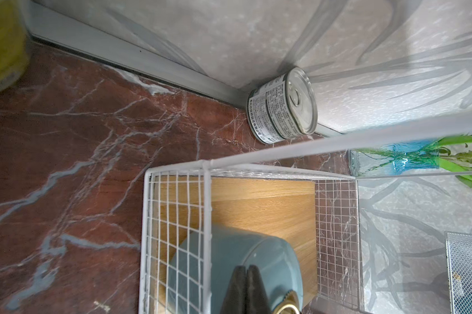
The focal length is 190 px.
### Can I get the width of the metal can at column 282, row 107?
92 mm

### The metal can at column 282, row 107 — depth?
209 mm

